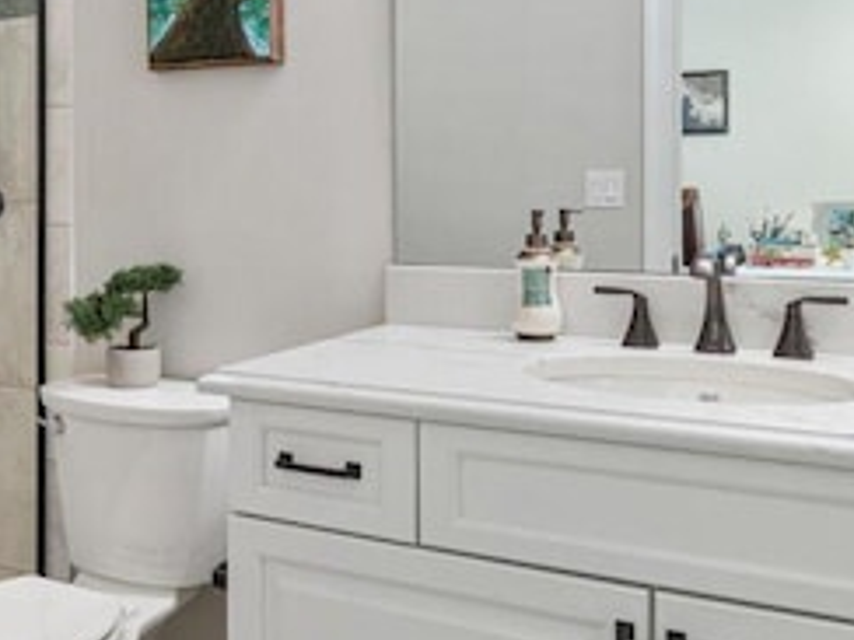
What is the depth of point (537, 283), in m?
1.695
